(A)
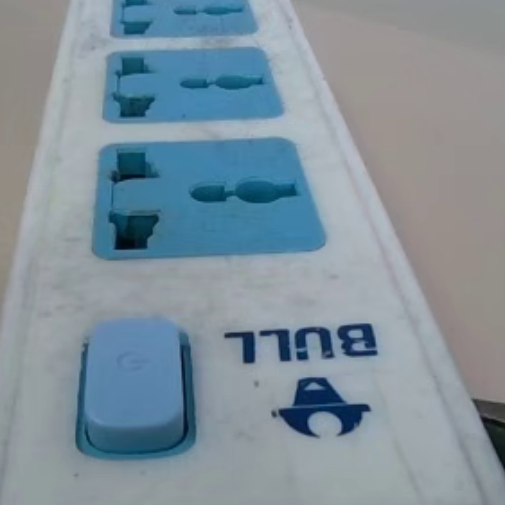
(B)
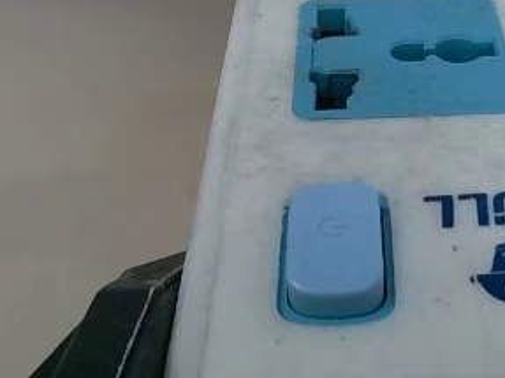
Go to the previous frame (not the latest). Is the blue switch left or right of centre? left
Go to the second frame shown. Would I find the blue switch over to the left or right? right
